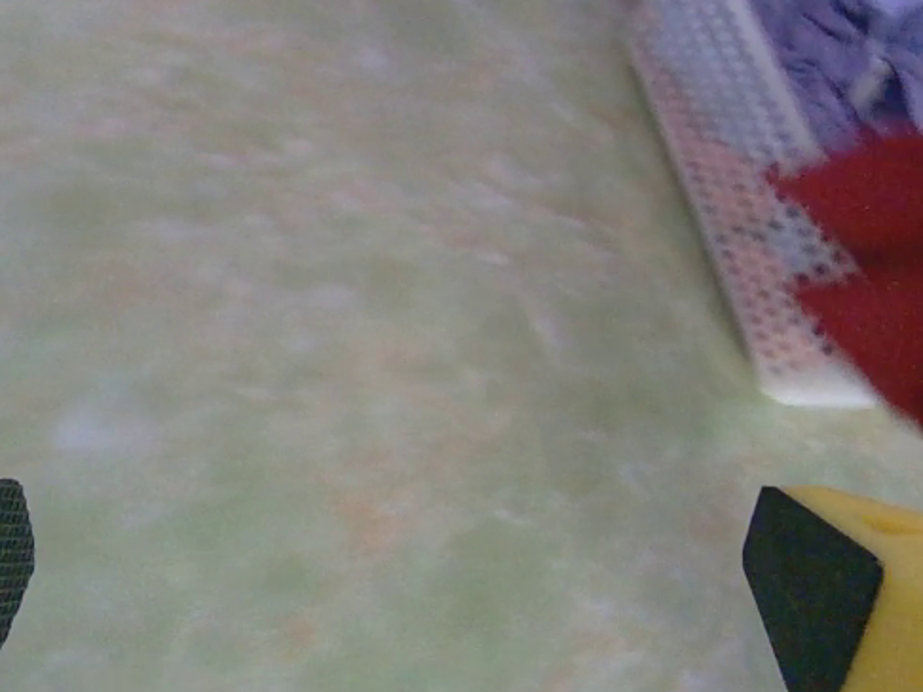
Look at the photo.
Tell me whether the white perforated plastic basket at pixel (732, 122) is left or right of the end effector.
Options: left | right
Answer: right
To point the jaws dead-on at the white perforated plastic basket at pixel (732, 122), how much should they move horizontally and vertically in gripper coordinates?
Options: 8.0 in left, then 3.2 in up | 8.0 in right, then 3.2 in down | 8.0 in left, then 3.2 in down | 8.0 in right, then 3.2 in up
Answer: 8.0 in right, then 3.2 in down
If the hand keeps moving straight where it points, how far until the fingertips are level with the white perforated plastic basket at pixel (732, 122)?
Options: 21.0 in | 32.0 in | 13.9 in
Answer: 13.9 in
